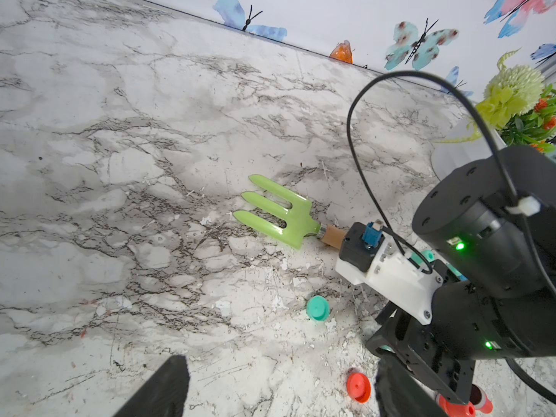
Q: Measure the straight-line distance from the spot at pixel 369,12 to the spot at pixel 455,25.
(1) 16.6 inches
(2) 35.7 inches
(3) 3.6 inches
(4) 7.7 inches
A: 4
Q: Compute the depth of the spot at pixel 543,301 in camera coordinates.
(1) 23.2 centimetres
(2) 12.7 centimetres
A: 2
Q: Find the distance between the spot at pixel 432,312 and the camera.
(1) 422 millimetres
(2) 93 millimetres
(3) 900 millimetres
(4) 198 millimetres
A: 4
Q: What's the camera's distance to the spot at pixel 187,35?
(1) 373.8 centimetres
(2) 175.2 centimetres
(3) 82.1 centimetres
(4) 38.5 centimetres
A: 4
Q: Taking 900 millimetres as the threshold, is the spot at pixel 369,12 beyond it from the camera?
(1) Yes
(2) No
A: 2
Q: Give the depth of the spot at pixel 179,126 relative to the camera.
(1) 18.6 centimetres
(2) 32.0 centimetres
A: 2
